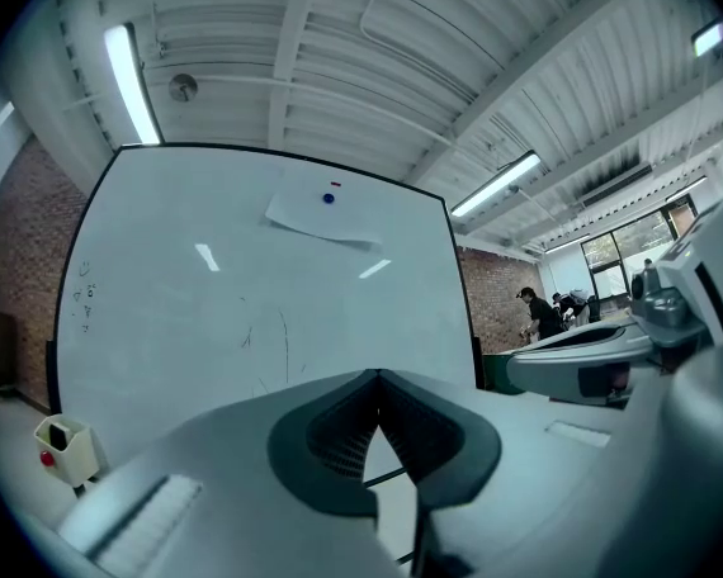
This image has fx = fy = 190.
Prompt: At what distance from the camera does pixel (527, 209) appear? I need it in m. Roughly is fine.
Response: 2.5

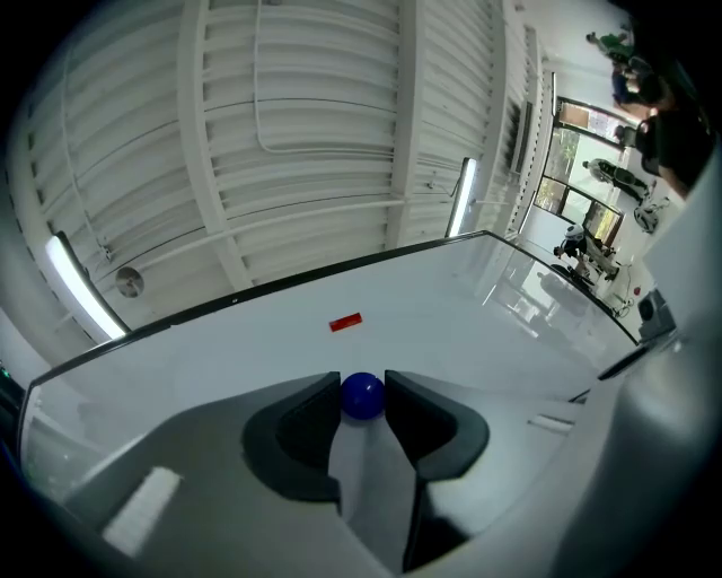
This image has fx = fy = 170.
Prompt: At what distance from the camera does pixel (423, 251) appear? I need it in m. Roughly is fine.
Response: 0.3

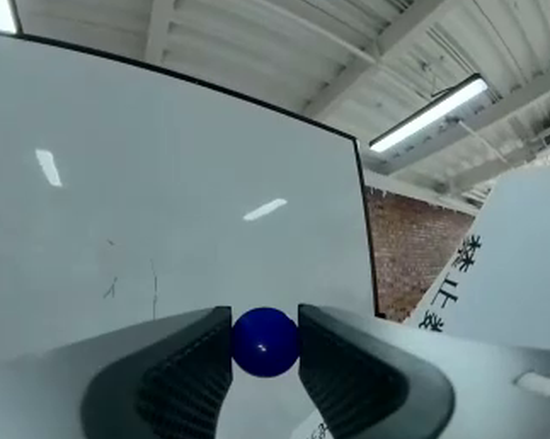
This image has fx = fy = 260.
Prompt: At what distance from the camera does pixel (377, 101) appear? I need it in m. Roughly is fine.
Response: 2.3

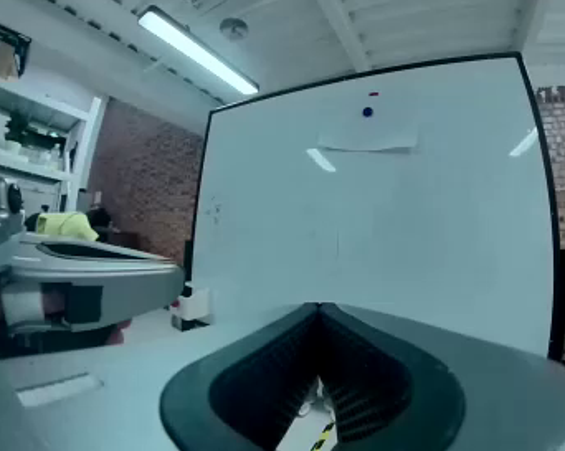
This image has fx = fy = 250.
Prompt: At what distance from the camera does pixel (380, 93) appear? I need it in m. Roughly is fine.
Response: 0.6

